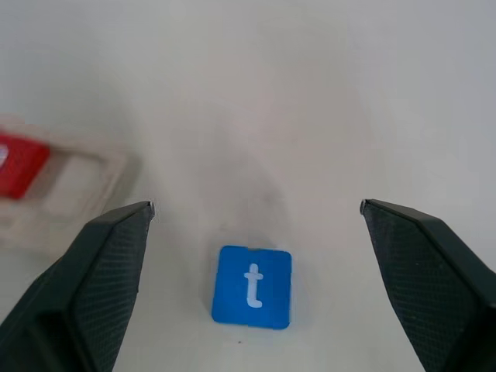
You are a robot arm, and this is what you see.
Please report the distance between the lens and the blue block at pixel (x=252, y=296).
128 mm
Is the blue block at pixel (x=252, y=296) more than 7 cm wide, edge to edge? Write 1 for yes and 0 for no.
0
